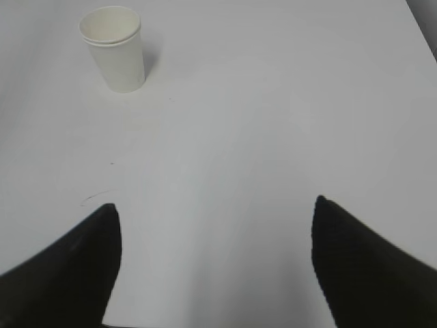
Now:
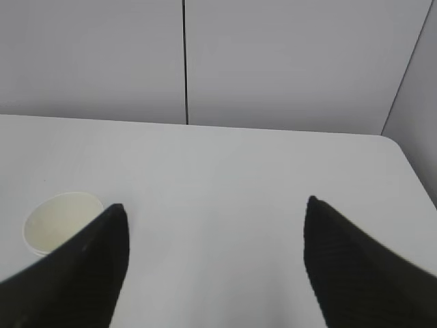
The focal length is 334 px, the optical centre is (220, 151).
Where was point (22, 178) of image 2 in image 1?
[56, 17]
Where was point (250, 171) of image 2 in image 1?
[256, 11]
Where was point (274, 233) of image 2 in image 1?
[275, 54]
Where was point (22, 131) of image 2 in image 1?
out of view
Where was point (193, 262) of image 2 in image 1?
[207, 73]
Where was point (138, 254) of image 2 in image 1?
[162, 69]
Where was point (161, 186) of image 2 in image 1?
[177, 23]
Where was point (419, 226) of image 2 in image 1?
[400, 47]
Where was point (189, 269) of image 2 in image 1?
[204, 78]
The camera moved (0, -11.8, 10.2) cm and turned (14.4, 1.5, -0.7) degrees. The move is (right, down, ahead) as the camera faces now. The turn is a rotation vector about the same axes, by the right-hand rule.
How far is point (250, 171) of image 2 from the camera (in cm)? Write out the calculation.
Match in image 1: (256, 11)
Lens distortion: small
With the camera's turn undone = (256, 11) rotated by (-14.4, -1.5, 0.7) degrees = (246, 103)
Disparity in y = 103 - 171 = -68 px
Pixels from centre = 103 - 151 = -48 px
Depth = (focal length * move down - pixels from centre * move ahead) / disparity = (334 * (-11.8) - (-48) * 10.2) / (-68) = (-3941.2 - (-489.6)) / (-68) = -3451.6 / (-68) = 50.8 cm
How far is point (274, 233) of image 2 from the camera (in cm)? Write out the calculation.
Match in image 1: (275, 54)
Lens distortion: small
With the camera's turn undone = (275, 54) rotated by (-14.4, -1.5, 0.7) degrees = (265, 141)
Disparity in y = 141 - 233 = -92 px
Pixels from centre = 141 - 151 = -10 px
Depth = (focal length * move down - pixels from centre * move ahead) / disparity = (334 * (-11.8) - (-10) * 10.2) / (-92) = (-3941.2 - (-102)) / (-92) = -3839.2 / (-92) = 41.7 cm
